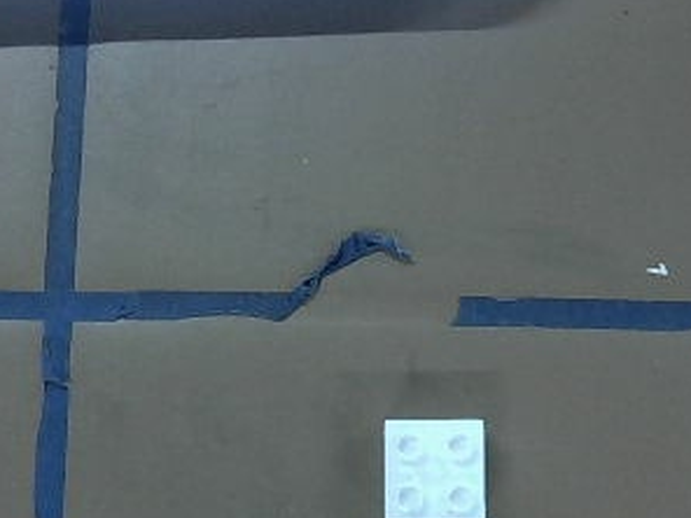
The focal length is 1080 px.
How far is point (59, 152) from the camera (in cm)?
37.0
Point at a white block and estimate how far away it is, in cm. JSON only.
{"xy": [435, 458], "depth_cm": 33.7}
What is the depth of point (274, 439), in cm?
34.1
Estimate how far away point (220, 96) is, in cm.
37.5
